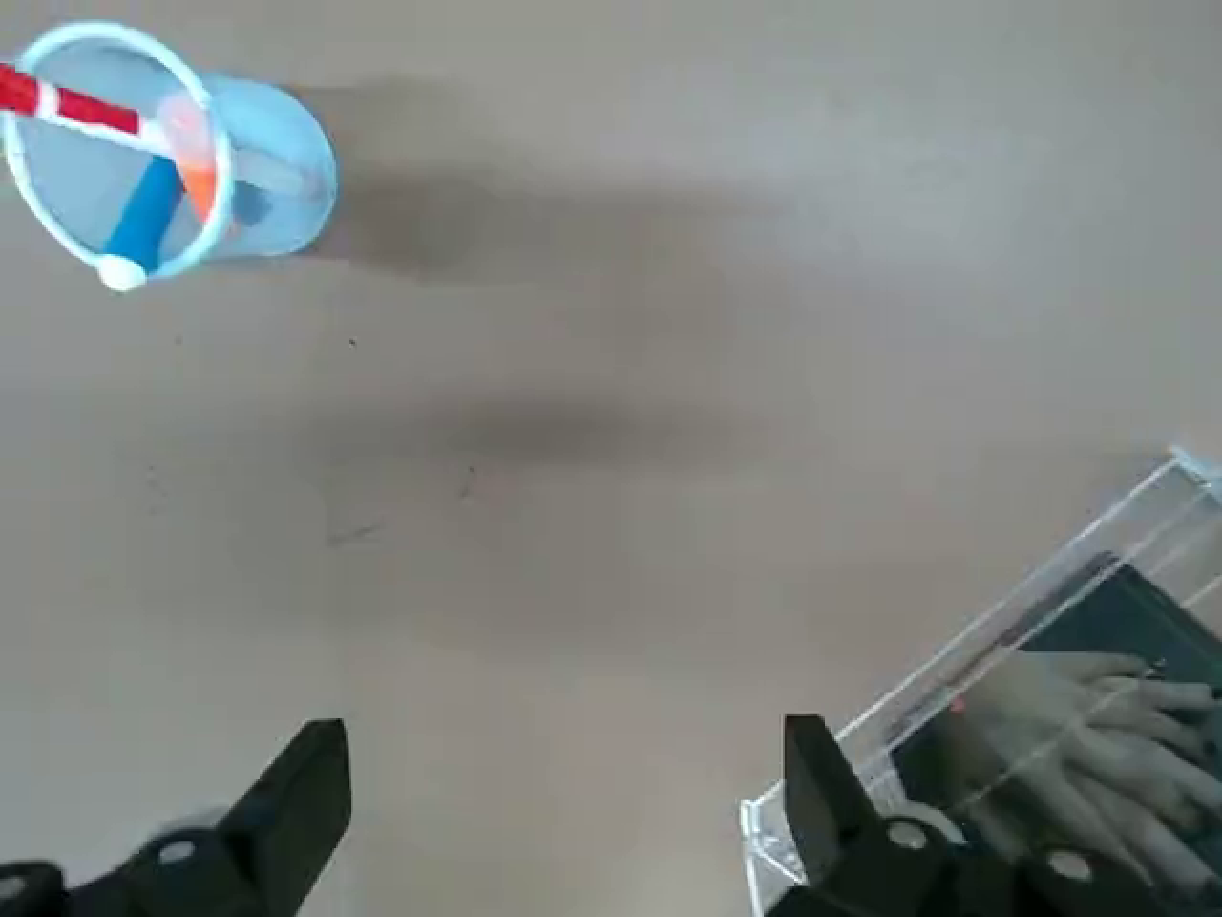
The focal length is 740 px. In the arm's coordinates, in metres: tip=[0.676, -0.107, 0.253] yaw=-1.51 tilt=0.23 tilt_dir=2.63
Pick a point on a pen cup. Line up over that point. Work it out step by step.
Pen cup: pixel (172, 174)
Spot straight below the gripper: (658, 420)
Gap right in the image: about -0.203 m
Gap up in the image: about 0.123 m
Image right, in the arm's axes = (cos(yaw), sin(yaw)) = (cos(-1.51), sin(-1.51)) = (0.061, -0.998)
Image up, in the arm's axes = (-sin(yaw), cos(yaw)) = (0.998, 0.061)
Move = gap right * image right + gap up * image up = -0.203 * (0.061, -0.998) + 0.123 * (0.998, 0.061) = (0.110, 0.210) m
Target = tip + move = (0.676, -0.107) + (0.110, 0.210) = (0.786, 0.103) m
Distance to move = sqrt(0.110^2 + 0.210^2) = 0.237 m
Lined up before the move (within 0.02 m)? 0.237 >= 0.02, so no
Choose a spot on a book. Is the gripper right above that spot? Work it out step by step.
Book: pixel (1081, 726)
Spot straight below the gripper: (658, 420)
Gap right in the image: about 0.201 m
Gap up in the image: about -0.122 m
Image right, in the arm's axes = (cos(yaw), sin(yaw)) = (cos(-1.51), sin(-1.51)) = (0.061, -0.998)
Image up, in the arm's axes = (-sin(yaw), cos(yaw)) = (0.998, 0.061)
Move = gap right * image right + gap up * image up = 0.201 * (0.061, -0.998) + (-0.122) * (0.998, 0.061) = (-0.109, -0.208) m
Target = tip + move = (0.676, -0.107) + (-0.109, -0.208) = (0.567, -0.315) m
Distance to move = sqrt((-0.109)^2 + (-0.208)^2) = 0.235 m
Lined up (within 0.02 m)? 0.235 >= 0.02, so no
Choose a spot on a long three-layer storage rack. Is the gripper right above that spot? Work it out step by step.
Long three-layer storage rack: pixel (995, 652)
Spot straight below the gripper: (658, 420)
Gap right in the image: about 0.186 m
Gap up in the image: about -0.126 m
Image right, in the arm's axes = (cos(yaw), sin(yaw)) = (cos(-1.51), sin(-1.51)) = (0.061, -0.998)
Image up, in the arm's axes = (-sin(yaw), cos(yaw)) = (0.998, 0.061)
Move = gap right * image right + gap up * image up = 0.186 * (0.061, -0.998) + (-0.126) * (0.998, 0.061) = (-0.114, -0.193) m
Target = tip + move = (0.676, -0.107) + (-0.114, -0.193) = (0.562, -0.300) m
Distance to move = sqrt((-0.114)^2 + (-0.193)^2) = 0.224 m
Lined up (within 0.02 m)? 0.224 >= 0.02, so no
